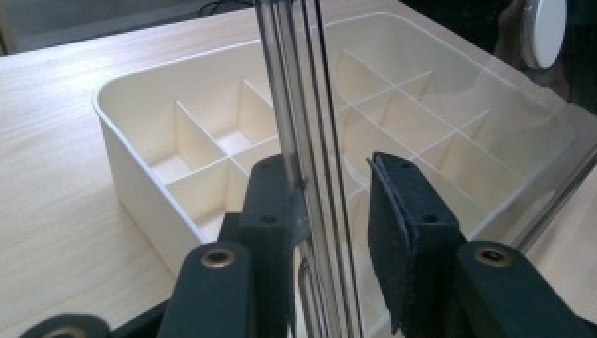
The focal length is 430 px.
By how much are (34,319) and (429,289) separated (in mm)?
220

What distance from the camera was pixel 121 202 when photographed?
27.6 centimetres

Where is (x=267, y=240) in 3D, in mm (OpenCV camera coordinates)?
(-5, 12, 75)

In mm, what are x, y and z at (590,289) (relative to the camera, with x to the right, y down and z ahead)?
(215, 89, 319)

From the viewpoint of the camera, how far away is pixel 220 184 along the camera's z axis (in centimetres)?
27.0

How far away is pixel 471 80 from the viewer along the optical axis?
179 millimetres

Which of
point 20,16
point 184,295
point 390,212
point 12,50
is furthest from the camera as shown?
point 20,16

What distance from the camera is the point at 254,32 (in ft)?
1.550

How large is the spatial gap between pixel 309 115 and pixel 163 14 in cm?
187.9

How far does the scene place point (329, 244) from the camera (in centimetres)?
9.0

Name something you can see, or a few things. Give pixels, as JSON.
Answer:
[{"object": "box", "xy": [139, 153]}]

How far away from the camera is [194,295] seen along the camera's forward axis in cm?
6.2

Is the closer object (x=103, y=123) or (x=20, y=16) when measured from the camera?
(x=103, y=123)

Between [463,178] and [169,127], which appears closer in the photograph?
[463,178]

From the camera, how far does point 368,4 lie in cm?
10.5

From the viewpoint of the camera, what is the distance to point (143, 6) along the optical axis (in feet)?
5.804

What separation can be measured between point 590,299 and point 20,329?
1.197 ft

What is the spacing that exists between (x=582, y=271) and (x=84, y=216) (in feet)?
1.178
